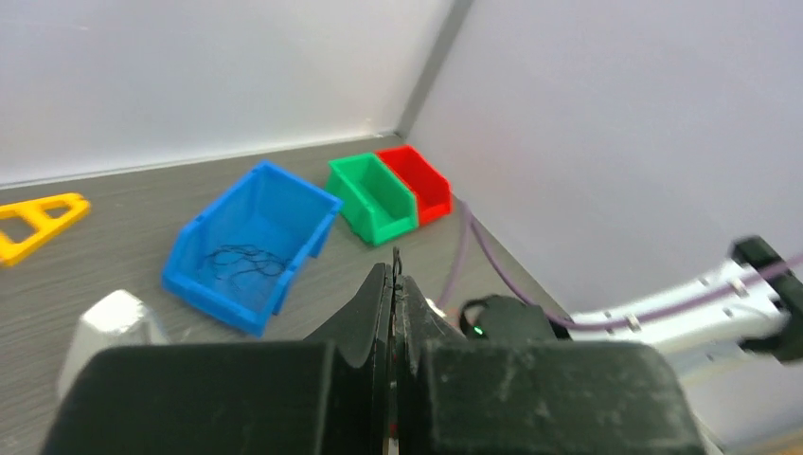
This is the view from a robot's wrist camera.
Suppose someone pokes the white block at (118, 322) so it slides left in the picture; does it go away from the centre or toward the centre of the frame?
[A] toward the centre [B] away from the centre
[B]
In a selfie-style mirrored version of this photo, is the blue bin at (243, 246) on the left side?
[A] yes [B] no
[B]
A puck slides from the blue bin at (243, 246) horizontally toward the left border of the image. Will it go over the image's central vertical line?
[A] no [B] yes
[A]
